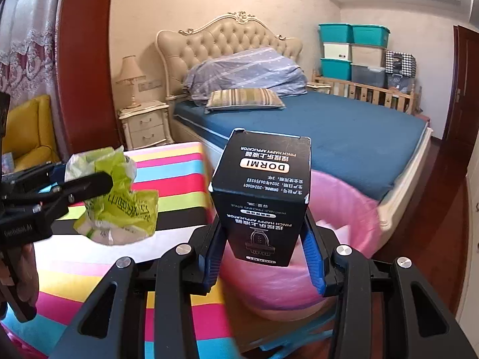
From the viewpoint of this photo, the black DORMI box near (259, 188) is 82 millimetres away.
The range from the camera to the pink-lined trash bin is 211 millimetres.
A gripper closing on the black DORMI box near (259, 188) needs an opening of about 40 millimetres.
